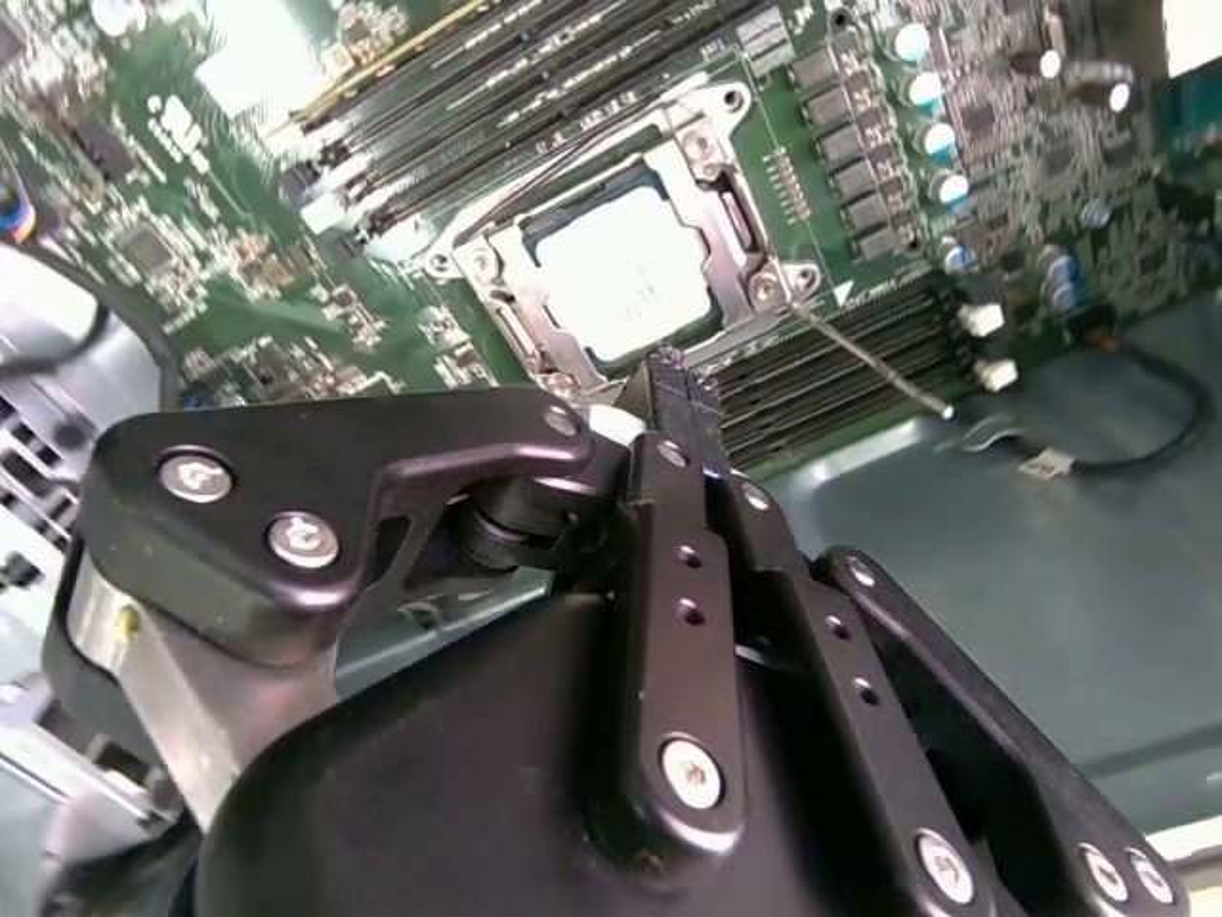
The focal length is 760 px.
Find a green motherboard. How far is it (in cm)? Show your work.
Location: (350, 195)
Opposite edges: (44, 234), (1179, 234)
Apparent size = 1179 - 44 = 1135 px
Actual size ≈ 33.4 cm
Depth = focal length * actual size / apparent size = 760 * 33.4 / 1135 = 22.4 cm
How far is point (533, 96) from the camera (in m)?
0.198
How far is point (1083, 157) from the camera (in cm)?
21.0
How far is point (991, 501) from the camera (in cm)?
21.6
